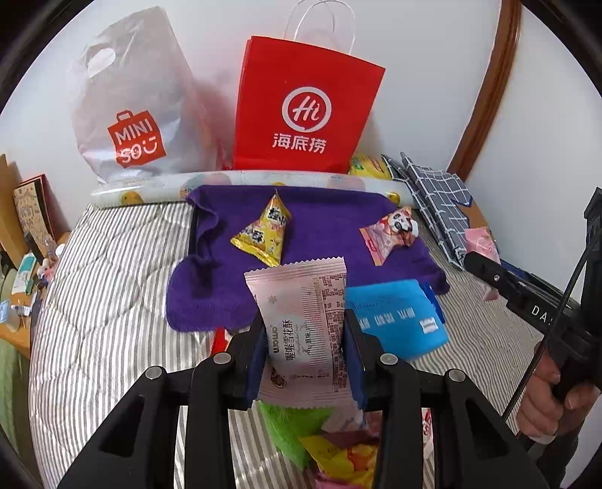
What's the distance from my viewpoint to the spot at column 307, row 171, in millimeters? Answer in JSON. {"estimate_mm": 391}
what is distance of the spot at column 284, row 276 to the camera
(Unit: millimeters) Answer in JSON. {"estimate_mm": 103}
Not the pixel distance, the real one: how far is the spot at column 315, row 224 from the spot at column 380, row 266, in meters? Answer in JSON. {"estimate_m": 0.118}
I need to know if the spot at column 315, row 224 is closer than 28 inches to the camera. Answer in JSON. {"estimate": true}
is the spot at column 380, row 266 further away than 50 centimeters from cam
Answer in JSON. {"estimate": false}
